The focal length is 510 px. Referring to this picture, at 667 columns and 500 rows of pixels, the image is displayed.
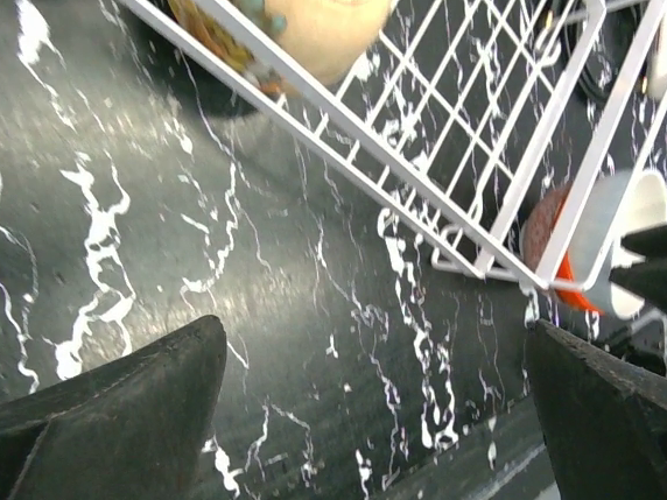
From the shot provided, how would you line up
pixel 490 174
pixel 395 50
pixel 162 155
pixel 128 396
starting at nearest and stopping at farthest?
pixel 128 396 → pixel 162 155 → pixel 395 50 → pixel 490 174

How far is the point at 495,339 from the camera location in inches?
17.64

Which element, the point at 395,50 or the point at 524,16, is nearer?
the point at 395,50

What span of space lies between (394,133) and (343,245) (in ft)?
0.30

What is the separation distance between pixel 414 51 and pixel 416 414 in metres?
0.28

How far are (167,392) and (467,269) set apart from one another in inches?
10.79

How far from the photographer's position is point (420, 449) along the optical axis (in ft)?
1.34

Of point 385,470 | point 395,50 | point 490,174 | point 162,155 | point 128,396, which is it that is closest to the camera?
point 128,396

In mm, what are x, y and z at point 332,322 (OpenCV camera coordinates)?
(0, 51, 355)

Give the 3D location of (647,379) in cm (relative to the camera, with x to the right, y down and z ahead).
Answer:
(6.0, 2.5, 9.0)

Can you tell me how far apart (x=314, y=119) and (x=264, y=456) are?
0.736 feet

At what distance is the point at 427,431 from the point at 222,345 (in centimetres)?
31.0

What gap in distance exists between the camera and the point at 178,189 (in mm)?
294

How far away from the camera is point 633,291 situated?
325 mm

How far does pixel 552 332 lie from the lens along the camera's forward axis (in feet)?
0.40

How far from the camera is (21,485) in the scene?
0.224 ft

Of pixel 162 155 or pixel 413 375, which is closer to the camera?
pixel 162 155

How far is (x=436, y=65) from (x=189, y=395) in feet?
1.10

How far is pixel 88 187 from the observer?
0.887 ft

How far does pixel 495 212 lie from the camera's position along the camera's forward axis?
17.12 inches

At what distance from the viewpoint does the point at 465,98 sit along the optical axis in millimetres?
405

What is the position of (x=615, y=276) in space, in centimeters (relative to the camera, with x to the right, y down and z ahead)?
(19.5, 1.8, 33.1)

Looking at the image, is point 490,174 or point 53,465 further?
point 490,174
